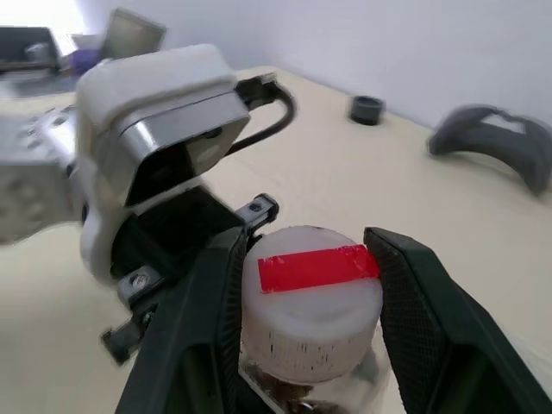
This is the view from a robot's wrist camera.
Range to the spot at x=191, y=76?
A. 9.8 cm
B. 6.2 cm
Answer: A.
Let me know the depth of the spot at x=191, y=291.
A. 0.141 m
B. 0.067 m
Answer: B.
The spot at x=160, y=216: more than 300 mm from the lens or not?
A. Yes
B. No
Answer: B.
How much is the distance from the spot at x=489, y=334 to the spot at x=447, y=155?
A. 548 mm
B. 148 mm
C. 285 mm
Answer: A.
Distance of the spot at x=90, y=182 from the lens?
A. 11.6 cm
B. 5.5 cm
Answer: A.
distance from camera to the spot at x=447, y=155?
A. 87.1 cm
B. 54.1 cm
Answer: B.
